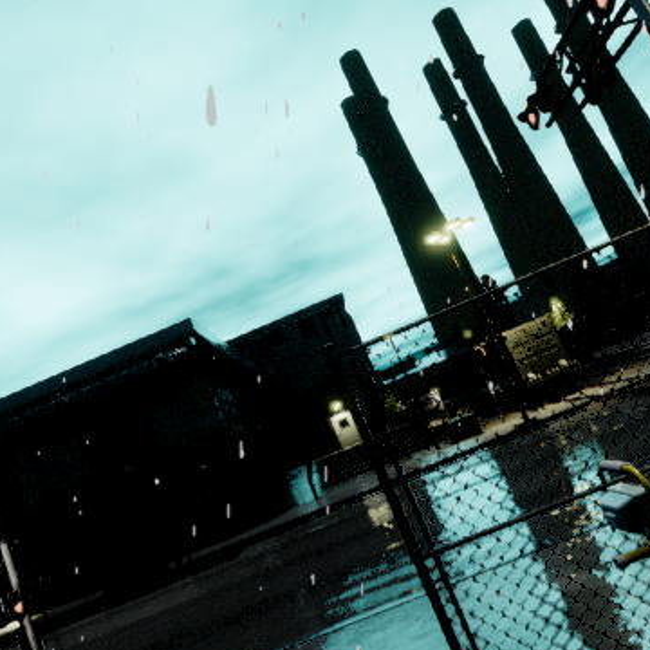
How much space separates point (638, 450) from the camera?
12.9 m

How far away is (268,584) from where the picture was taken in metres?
13.9

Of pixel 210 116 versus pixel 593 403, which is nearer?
pixel 210 116

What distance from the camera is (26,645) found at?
753cm

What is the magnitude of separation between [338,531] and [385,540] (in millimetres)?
4239

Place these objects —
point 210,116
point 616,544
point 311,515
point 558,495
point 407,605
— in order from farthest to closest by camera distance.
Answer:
point 311,515, point 558,495, point 407,605, point 616,544, point 210,116

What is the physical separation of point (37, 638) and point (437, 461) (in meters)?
17.9

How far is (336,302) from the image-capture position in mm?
59366

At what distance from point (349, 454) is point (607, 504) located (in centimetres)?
3227

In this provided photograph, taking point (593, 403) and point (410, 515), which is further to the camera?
point (593, 403)

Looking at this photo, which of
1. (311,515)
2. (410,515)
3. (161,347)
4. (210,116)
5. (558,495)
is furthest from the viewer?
(161,347)

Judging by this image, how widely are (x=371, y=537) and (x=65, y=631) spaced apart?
1249 cm

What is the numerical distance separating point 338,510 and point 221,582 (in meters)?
6.96

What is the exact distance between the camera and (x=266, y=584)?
1399 cm

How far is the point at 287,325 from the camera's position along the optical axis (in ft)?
197

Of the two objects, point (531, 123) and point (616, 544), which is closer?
point (616, 544)

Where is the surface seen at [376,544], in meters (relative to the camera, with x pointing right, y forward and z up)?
(1.17, 13.65, -5.30)

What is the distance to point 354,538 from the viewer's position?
50.5 feet

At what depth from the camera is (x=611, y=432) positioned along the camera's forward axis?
16.3 metres

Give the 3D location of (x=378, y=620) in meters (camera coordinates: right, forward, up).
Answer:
(0.68, 7.56, -3.97)

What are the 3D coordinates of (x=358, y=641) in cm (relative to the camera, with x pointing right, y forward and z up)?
(39, 704, -399)

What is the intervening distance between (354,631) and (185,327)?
22.6 meters

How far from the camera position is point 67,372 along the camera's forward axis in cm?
2826
